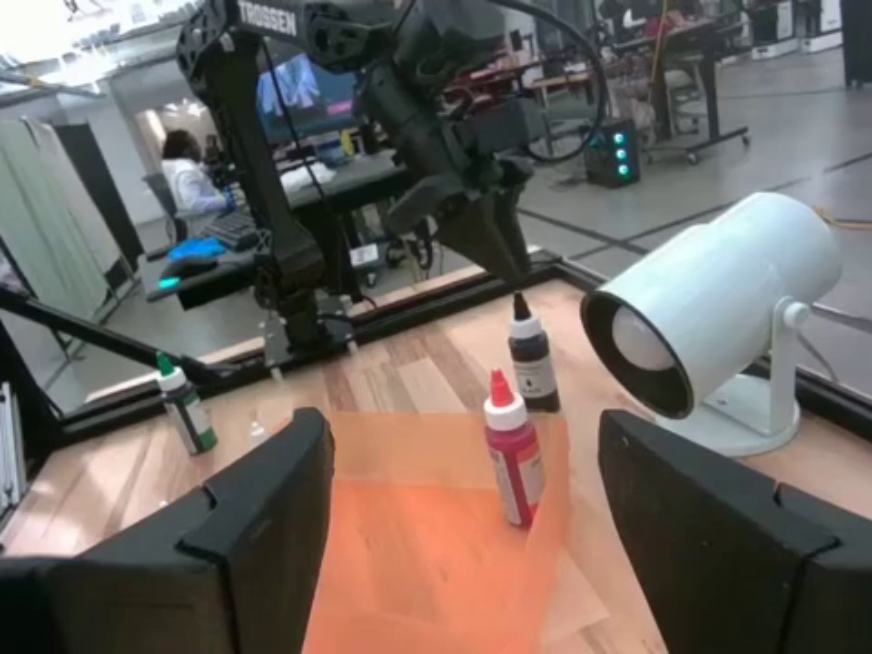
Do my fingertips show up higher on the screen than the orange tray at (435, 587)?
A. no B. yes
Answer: B
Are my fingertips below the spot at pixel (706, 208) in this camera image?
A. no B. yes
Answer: B
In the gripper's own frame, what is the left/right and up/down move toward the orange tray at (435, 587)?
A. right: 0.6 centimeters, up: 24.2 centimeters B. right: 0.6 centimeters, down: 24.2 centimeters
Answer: B
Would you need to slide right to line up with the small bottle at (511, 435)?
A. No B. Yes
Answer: B
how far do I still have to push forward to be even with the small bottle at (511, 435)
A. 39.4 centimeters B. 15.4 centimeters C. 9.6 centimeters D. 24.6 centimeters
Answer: D
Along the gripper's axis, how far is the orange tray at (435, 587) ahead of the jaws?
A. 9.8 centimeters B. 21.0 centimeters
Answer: B
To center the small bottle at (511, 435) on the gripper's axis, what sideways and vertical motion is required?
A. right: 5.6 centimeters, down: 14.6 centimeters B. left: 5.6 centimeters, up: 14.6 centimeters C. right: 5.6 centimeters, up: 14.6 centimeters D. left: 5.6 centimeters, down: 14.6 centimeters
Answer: A
